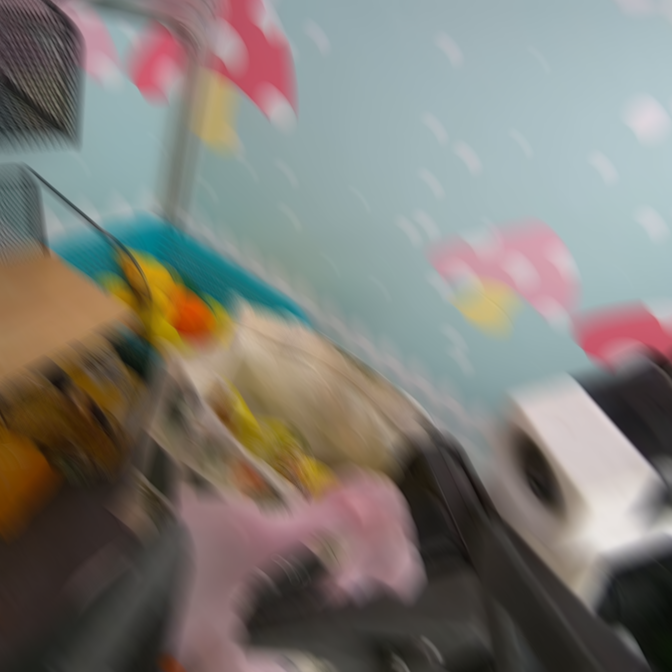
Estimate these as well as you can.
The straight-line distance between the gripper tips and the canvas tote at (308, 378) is 35 cm.
